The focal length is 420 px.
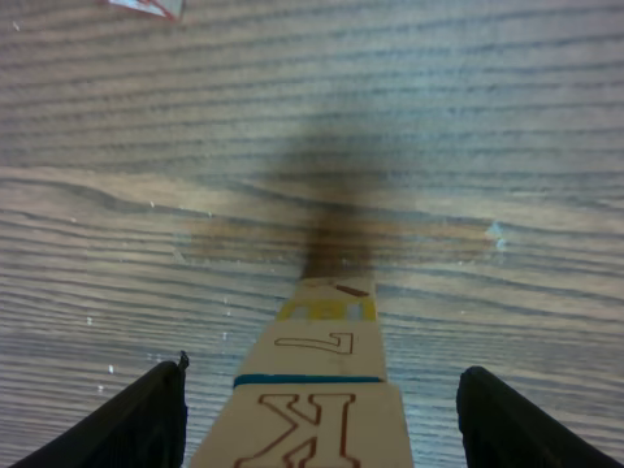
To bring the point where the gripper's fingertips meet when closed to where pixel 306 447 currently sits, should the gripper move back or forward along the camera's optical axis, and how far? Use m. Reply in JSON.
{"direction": "back", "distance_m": 0.032}

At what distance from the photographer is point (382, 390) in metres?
0.077

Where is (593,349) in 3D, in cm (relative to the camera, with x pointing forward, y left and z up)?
(16.2, -11.2, -4.6)

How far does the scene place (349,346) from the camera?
93 millimetres

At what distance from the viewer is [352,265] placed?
0.168 metres

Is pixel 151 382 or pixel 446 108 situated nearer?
pixel 151 382

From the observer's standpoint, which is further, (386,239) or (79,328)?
(79,328)

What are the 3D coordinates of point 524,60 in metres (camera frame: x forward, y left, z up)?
(0.150, -0.078, 0.064)

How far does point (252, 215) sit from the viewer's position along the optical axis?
0.170 m

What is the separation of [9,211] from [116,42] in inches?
3.30

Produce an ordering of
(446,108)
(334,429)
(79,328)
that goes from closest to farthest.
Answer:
1. (334,429)
2. (446,108)
3. (79,328)

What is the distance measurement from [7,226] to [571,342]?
0.237m

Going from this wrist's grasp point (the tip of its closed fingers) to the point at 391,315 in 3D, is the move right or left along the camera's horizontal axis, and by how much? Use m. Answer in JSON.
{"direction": "right", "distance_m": 0.028}

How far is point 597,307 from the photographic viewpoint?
6.28 inches

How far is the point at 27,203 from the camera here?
180mm

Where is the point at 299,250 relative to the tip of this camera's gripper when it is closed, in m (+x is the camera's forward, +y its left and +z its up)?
(0.075, 0.009, 0.028)

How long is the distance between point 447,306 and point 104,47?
6.66 inches

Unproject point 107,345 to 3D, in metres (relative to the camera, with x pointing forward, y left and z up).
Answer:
(0.186, 0.088, -0.048)

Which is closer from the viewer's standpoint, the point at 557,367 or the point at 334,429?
the point at 334,429

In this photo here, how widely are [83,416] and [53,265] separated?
6.9cm

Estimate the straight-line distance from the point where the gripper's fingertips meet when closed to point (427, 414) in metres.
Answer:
0.099

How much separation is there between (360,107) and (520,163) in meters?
0.064

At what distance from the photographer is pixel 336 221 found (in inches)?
6.56

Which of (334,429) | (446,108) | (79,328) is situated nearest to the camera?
(334,429)

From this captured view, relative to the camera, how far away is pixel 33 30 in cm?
17.0

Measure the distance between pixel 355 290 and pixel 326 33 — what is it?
0.317ft

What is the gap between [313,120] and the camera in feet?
0.531
